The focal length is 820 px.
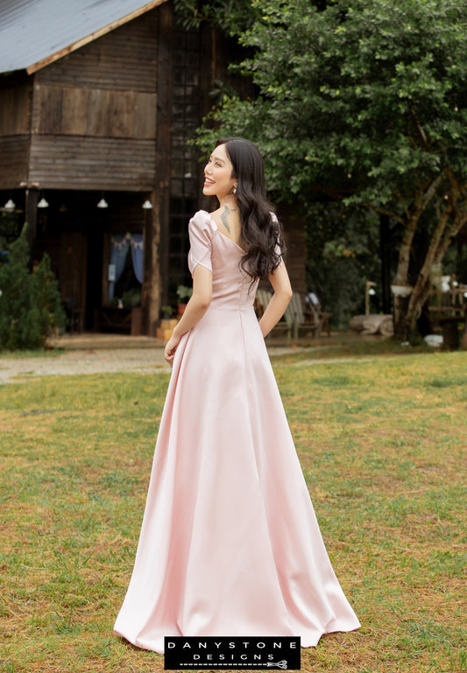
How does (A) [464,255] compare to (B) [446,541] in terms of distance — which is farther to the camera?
(A) [464,255]

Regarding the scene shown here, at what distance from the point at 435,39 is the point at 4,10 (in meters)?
12.0

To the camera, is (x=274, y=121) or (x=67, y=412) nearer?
(x=67, y=412)

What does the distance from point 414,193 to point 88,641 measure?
44.5 ft

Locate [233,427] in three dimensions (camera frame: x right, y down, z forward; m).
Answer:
(0.00, 0.33, 3.01)

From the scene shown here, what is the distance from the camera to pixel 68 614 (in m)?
3.29

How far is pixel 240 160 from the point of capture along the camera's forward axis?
3.08m

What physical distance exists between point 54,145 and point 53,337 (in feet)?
12.7

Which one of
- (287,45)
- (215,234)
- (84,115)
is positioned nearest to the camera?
(215,234)

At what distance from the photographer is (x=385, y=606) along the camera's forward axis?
133 inches

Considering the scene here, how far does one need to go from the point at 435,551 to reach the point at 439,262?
46.2 ft

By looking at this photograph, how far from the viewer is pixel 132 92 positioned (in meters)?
16.9

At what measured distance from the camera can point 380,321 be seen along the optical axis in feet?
65.3

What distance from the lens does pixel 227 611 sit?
2.91 metres

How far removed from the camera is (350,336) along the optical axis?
19.8 meters

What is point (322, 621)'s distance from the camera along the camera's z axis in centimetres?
306

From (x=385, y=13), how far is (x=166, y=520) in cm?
1084

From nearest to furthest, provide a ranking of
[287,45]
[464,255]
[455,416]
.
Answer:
[455,416]
[287,45]
[464,255]

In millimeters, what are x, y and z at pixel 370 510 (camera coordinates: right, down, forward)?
(797, 1017, 4781)

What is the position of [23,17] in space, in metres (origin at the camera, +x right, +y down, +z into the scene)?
(-4.82, -7.30, 18.77)

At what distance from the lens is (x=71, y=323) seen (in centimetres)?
1881

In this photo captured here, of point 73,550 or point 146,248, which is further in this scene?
point 146,248

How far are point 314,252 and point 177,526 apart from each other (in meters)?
22.3
